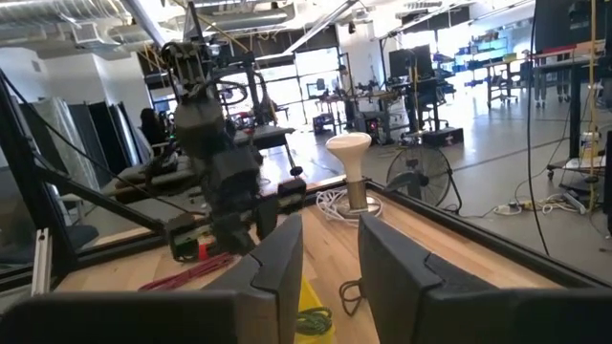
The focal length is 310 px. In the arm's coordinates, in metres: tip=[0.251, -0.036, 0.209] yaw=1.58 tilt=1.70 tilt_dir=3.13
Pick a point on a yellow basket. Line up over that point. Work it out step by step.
Yellow basket: pixel (309, 300)
Where the gripper would land: below the image
Offset right in the image ≈ -0.036 m
Offset up in the image ≈ 0.218 m
Image right, in the arm's axes = (cos(yaw), sin(yaw)) = (cos(1.58), sin(1.58)) = (-0.009, 1.000)
Image up, in the arm's axes = (-sin(yaw), cos(yaw)) = (-1.000, -0.009)
Move = offset right * image right + offset up * image up = -0.036 * (-0.009, 1.000) + 0.218 * (-1.000, -0.009) = (-0.218, -0.038) m
Target = tip + move = (0.251, -0.036) + (-0.218, -0.038) = (0.033, -0.074) m
Distance to move = sqrt((-0.218)^2 + (-0.038)^2) = 0.221 m
Lined up before the move (within 0.02 m)? 0.221 >= 0.02, so no
